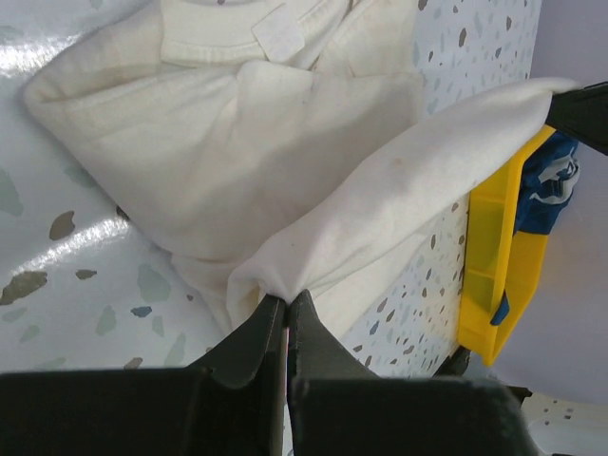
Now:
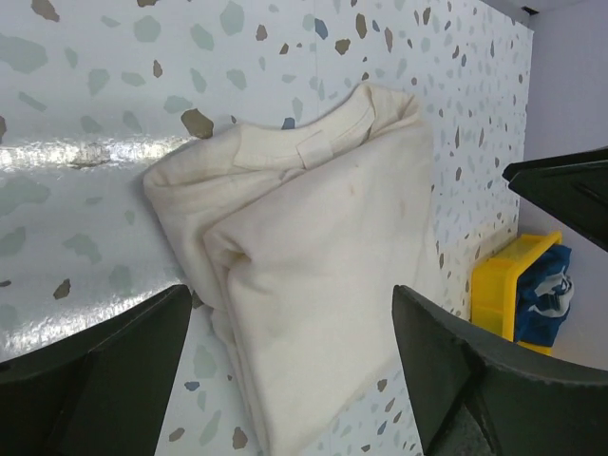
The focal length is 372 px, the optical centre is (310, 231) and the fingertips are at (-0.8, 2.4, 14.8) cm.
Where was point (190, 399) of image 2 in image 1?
[142, 326]
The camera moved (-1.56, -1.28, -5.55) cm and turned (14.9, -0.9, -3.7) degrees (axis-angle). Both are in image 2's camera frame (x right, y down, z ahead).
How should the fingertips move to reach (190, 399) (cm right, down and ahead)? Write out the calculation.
In image 1: (142, 326)
Lens distortion: small
With the camera's turn undone = (142, 326) rotated by (-14.9, 0.9, 3.7) degrees = (122, 425)
Shift in x = 122 - 190 = -68 px
Pixels from centre = 122 - 310 = -188 px
Depth = (focal length · move right - pixels from centre · move ahead) / shift = (372 · (-1.56) - (-188) · (-5.55)) / (-68) = (-580.32 - 1043.4) / (-68) = -1623.72 / (-68) = 23.9 cm
Right of the camera ≈ -7.8 cm
Down from the camera ≈ 10.9 cm
Offset = (right, down, depth) - fingertips = (-7.8, 10.9, 23.9) - (-0.8, 2.4, 14.8) = (-7.0, 8.5, 9.1) cm
Would the fingertips close on that exact spot? no
